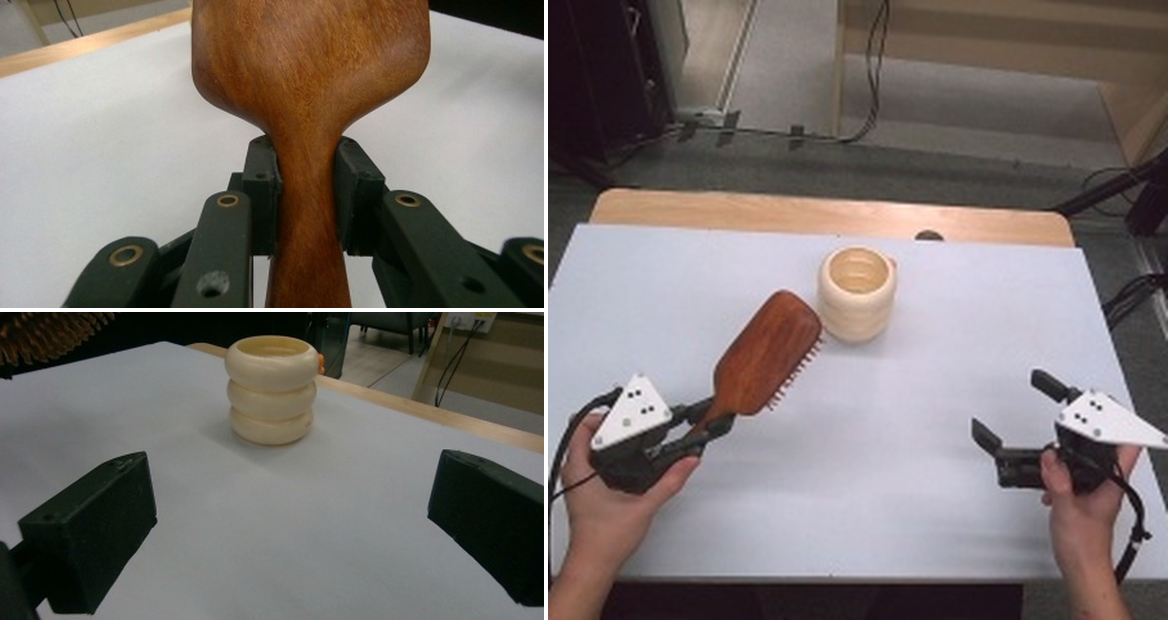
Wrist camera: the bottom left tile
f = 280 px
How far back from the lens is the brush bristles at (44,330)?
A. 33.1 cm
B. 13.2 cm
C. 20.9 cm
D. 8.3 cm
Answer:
C. 20.9 cm
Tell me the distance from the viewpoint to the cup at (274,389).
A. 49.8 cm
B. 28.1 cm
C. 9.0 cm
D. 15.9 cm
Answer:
B. 28.1 cm
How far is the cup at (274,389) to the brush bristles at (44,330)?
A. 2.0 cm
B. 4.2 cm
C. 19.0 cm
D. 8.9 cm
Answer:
C. 19.0 cm
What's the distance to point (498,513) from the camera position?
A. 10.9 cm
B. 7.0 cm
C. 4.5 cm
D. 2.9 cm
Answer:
B. 7.0 cm
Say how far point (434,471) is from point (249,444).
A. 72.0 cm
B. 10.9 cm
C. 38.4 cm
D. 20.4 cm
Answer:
D. 20.4 cm
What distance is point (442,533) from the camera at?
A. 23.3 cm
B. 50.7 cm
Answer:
A. 23.3 cm
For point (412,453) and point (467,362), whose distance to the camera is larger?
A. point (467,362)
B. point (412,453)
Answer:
A. point (467,362)
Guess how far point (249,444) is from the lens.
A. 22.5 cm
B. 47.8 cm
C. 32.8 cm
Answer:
C. 32.8 cm
